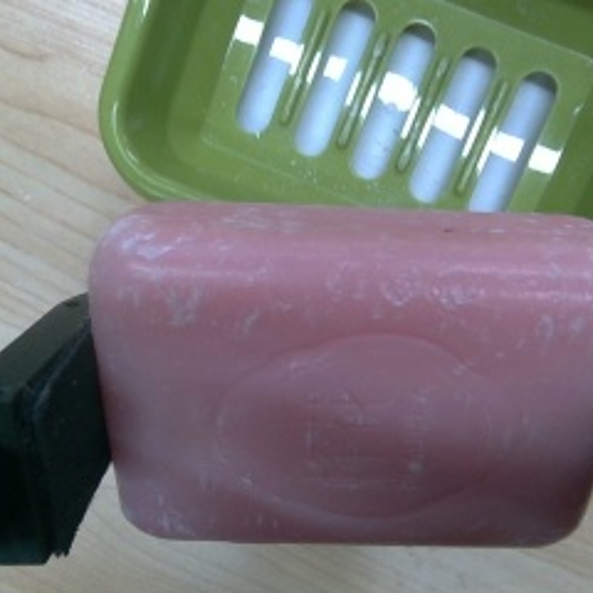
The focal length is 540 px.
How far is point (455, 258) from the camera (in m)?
0.065
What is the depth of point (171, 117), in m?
0.141
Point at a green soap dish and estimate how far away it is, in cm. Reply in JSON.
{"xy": [485, 105], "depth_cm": 13.8}
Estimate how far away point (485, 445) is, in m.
0.073
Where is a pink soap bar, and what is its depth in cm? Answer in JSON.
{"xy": [369, 364], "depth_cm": 6.8}
